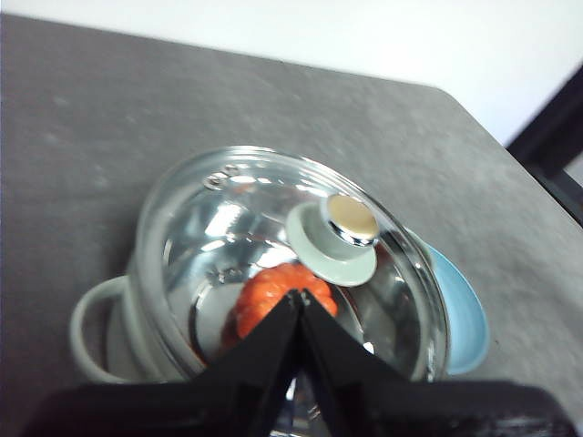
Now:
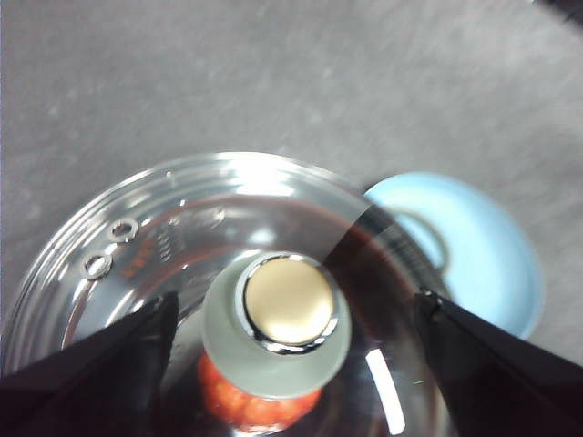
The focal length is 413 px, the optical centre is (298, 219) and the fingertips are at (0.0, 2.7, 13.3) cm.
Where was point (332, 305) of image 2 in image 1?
[376, 231]
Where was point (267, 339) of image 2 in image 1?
[341, 231]
